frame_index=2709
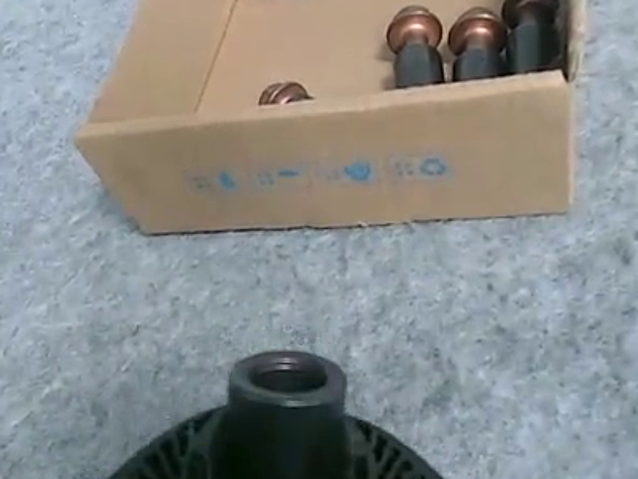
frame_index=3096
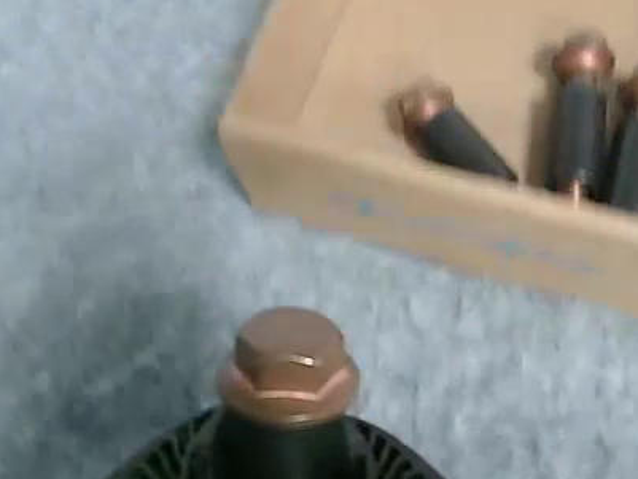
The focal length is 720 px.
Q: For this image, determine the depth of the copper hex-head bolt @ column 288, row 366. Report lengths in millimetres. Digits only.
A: 102
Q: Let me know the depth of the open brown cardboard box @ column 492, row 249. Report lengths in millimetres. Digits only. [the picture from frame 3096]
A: 222
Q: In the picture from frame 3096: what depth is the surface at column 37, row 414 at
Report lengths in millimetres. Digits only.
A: 244
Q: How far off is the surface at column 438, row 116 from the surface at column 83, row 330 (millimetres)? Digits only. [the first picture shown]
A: 146
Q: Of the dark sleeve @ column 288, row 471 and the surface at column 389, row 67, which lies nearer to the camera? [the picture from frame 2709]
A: dark sleeve @ column 288, row 471
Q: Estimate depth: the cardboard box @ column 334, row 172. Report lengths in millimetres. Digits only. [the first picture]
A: 223
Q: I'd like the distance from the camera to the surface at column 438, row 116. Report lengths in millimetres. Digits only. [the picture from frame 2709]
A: 196
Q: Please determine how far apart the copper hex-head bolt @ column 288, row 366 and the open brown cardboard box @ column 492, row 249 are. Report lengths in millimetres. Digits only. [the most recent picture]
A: 135
